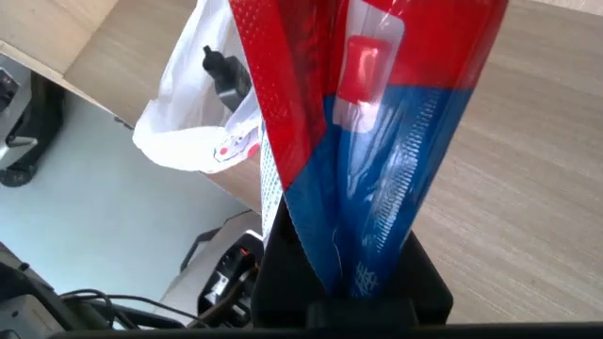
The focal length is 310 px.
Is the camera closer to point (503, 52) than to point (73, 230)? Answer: Yes
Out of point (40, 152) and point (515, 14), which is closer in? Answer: That's point (515, 14).
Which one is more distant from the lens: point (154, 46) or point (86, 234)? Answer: I think point (86, 234).
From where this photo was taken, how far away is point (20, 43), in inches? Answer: The depth is 23.8 in.
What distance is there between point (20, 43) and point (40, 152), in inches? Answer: Around 50.7 in.
